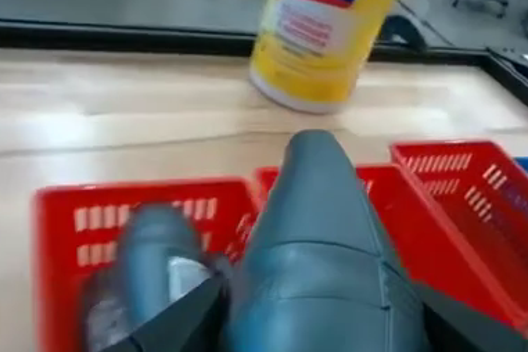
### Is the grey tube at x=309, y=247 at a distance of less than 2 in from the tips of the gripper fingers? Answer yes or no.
yes

